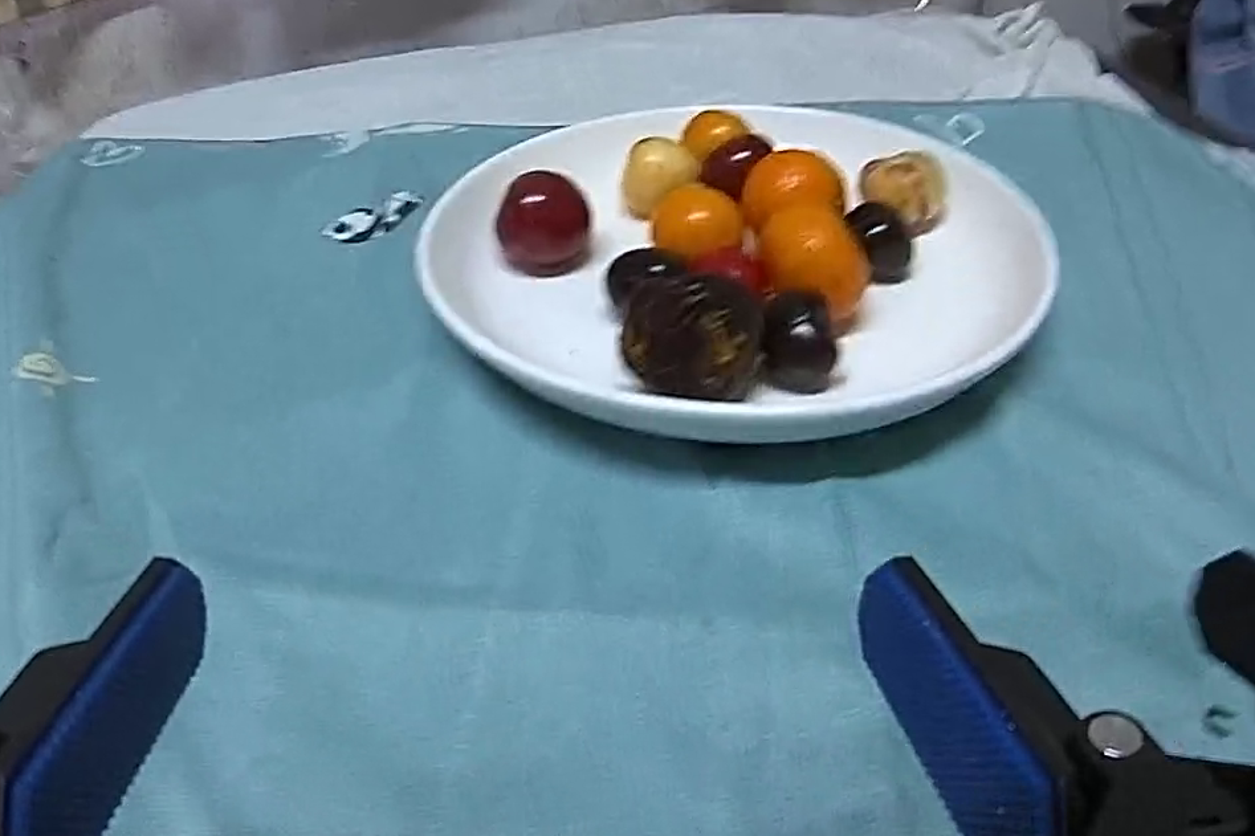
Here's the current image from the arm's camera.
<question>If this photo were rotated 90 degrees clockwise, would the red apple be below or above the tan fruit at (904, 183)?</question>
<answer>above</answer>
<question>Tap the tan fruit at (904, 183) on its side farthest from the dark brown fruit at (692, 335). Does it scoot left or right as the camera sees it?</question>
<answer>left</answer>
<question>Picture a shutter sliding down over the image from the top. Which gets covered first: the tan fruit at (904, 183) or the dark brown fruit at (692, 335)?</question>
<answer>the tan fruit</answer>
